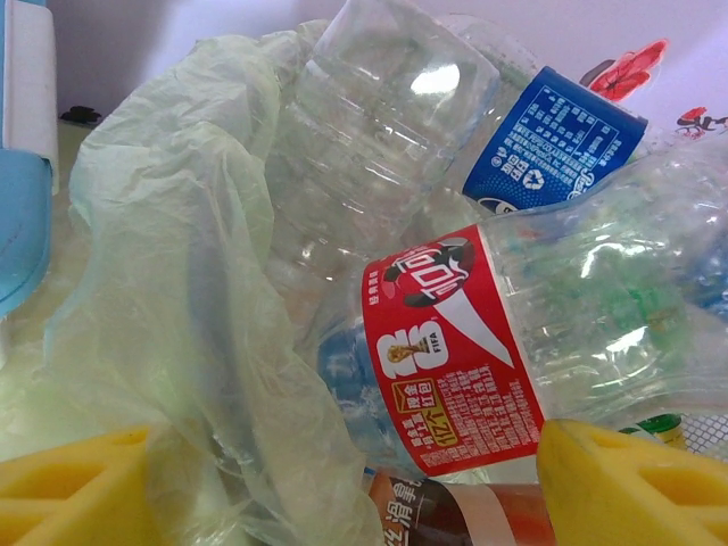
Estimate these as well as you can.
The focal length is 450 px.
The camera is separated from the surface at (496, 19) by 41.1 centimeters.
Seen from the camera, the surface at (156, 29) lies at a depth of 35.7 centimeters.
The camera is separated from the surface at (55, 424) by 29.6 centimeters.
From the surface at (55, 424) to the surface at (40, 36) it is 23.6 centimeters.
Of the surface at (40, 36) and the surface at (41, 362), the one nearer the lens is the surface at (40, 36).
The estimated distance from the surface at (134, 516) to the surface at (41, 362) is 30.5 centimeters.
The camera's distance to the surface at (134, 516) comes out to 6.9 centimeters.
